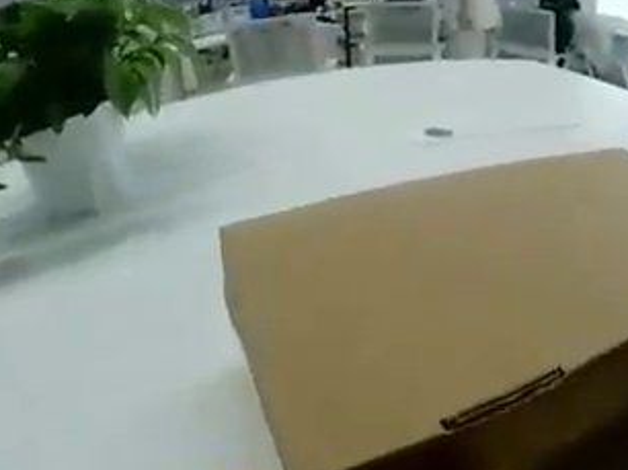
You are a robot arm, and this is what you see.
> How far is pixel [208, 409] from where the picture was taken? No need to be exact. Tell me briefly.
Maybe 235 millimetres.
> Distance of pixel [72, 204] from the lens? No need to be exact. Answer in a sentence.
Pixel [72, 204] sits about 495 millimetres away.
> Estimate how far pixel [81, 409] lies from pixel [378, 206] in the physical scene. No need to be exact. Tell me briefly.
229 millimetres
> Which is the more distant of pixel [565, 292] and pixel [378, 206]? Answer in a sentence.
Pixel [378, 206] is farther.
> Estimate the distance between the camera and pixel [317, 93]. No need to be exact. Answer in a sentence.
That's 860 millimetres.
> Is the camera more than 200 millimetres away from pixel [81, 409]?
yes
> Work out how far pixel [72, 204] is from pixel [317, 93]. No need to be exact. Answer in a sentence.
My estimate is 535 millimetres.
